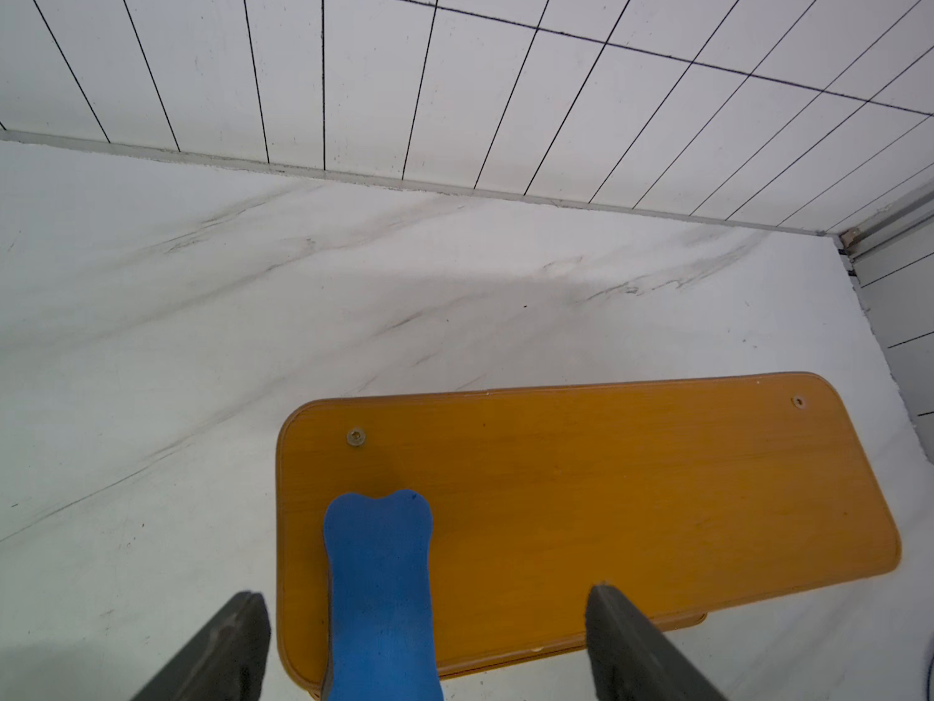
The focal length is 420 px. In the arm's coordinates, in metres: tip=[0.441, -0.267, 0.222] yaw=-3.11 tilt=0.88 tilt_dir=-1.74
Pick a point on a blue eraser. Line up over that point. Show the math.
Blue eraser: pixel (381, 600)
Spot straight below the gripper: (384, 589)
Offset right in the picture ≈ -0.001 m
Offset up in the picture ≈ -0.003 m
Picture right, in the arm's axes = (cos(yaw), sin(yaw)) = (cos(-3.11), sin(-3.11)) = (-1.000, -0.032)
Picture up, in the arm's axes = (-sin(yaw), cos(yaw)) = (0.032, -1.000)
Move = offset right * picture right + offset up * picture up = -0.001 * (-1.000, -0.032) + (-0.003) * (0.032, -1.000) = (0.001, 0.003) m
New position = tip + move = (0.441, -0.267) + (0.001, 0.003) = (0.442, -0.264) m
Length of the move = sqrt(0.001^2 + 0.003^2) = 0.003 m
Lined up before moving (within 0.02 m)? 0.003 < 0.02, so yes
